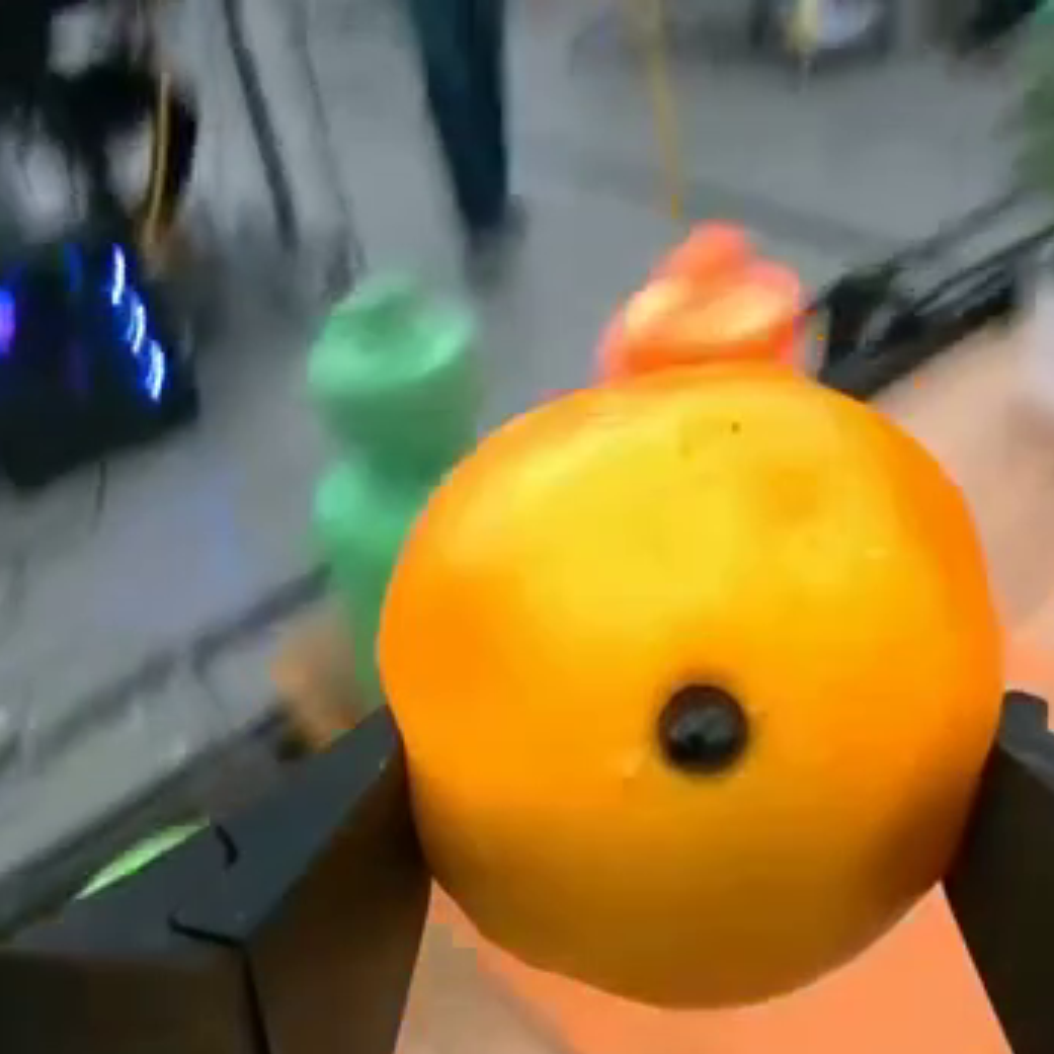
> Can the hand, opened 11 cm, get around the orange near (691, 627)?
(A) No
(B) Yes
B
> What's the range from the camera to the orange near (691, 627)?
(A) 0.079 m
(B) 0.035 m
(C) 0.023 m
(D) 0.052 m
A
